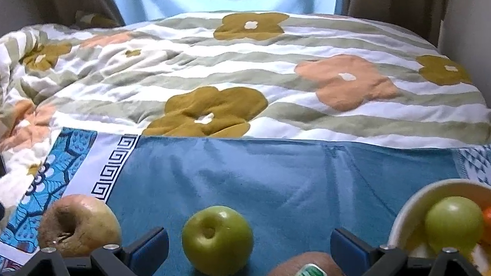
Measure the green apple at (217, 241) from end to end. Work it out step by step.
True size ≈ 5.3 cm
Opposite edges: (198, 211), (237, 271)
Apparent size = √((237 − 198)² + (271 − 211)²) = 72 px
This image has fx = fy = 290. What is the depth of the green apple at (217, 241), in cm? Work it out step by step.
Depth = focal length × true size / apparent size = 290 × 5.3 / 72 = 21.3 cm
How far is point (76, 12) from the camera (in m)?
1.30
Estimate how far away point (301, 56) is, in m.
0.84
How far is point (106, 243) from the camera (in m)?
0.19
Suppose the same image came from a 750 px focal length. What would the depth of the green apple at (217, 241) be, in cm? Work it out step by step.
Depth = focal length × true size / apparent size = 750 × 5.3 / 72 = 55.2 cm
